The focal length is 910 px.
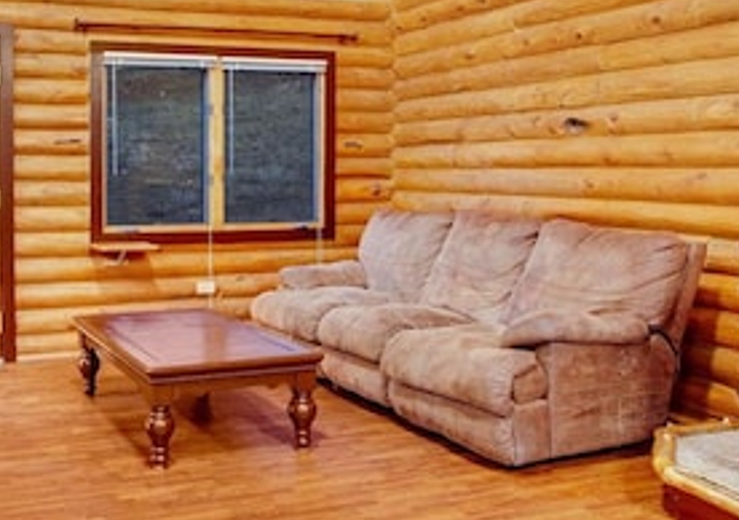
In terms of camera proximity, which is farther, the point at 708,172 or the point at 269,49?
the point at 269,49

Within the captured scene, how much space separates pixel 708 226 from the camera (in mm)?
4498

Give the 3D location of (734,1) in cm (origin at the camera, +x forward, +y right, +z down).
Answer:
(424, 157, -114)

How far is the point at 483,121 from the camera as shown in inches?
233

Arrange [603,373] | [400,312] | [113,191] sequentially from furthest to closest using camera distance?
[113,191]
[400,312]
[603,373]

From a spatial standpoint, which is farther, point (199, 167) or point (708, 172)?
point (199, 167)

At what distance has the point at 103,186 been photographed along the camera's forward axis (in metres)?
5.87

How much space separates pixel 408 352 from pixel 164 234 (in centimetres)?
243

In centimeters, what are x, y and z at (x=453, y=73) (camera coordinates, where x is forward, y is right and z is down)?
(615, 54, -124)

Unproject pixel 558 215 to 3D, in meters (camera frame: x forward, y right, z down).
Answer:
(5.33, 1.02, -0.26)

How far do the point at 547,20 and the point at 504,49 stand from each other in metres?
0.41

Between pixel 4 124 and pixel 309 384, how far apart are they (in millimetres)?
2850

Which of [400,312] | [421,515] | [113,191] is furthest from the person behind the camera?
[113,191]

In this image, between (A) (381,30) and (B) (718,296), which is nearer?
(B) (718,296)

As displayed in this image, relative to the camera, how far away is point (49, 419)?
14.4 feet

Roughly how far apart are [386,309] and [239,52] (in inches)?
92.7

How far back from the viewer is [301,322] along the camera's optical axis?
5261 millimetres

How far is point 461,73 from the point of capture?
607cm

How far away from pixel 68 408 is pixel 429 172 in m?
3.05

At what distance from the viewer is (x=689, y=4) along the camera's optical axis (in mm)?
4446

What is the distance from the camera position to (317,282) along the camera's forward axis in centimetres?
575

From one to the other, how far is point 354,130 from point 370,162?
27cm

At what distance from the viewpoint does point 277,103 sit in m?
6.51
